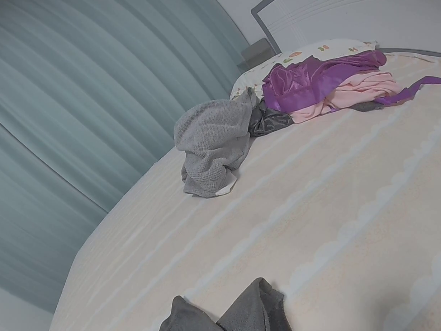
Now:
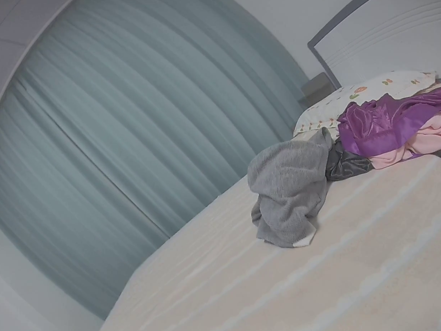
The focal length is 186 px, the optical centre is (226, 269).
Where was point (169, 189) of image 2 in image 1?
[103, 162]
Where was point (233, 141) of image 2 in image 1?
[168, 106]
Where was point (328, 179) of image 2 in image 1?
[252, 135]
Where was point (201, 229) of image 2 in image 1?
[138, 197]
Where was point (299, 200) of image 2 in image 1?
[219, 153]
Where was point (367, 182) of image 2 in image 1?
[286, 135]
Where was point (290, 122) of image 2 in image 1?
[229, 87]
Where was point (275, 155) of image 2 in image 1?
[199, 114]
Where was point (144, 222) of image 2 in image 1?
[81, 200]
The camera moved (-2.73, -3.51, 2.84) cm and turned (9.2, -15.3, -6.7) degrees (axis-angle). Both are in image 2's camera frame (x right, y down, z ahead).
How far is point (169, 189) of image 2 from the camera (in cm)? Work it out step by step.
In image 1: (103, 162)
Lens distortion: too large to triangulate
Depth ≈ 136.4 cm
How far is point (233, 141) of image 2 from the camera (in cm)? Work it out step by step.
In image 1: (168, 106)
Lens distortion: too large to triangulate
Depth ≈ 119.3 cm
